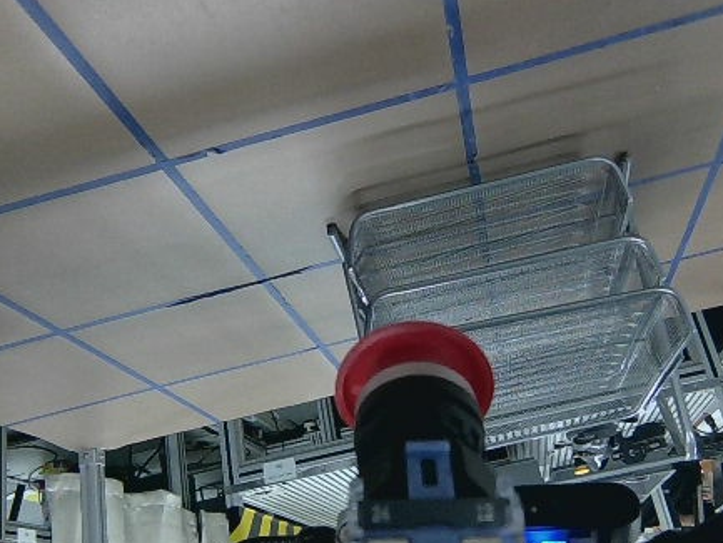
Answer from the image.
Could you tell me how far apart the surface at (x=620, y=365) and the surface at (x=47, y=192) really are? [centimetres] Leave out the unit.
56.1

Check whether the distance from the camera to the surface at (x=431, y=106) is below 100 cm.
yep

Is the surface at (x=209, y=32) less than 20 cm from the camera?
nope

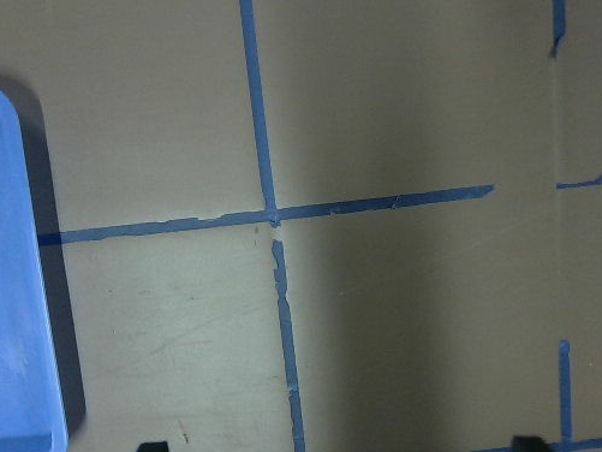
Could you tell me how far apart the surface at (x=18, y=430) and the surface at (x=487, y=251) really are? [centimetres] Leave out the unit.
44.6

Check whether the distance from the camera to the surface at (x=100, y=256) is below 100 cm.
yep

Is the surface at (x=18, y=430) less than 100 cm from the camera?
yep

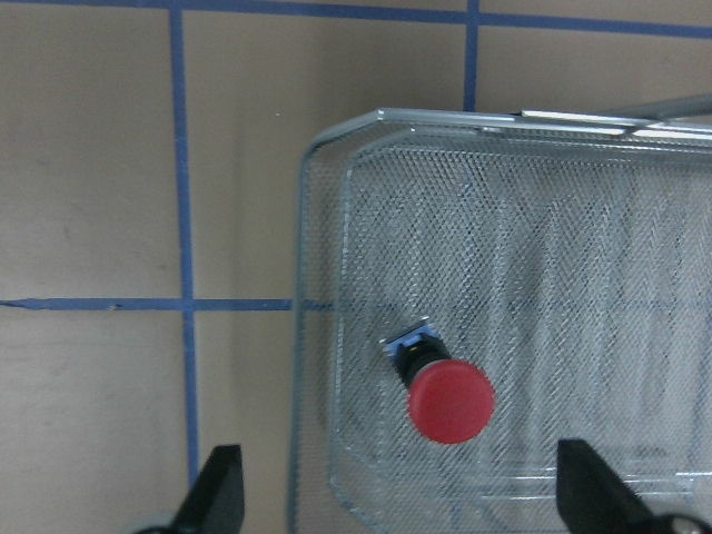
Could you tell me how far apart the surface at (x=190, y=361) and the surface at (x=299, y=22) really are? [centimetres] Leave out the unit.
30.4

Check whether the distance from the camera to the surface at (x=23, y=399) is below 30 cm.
nope

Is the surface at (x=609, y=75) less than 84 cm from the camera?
yep

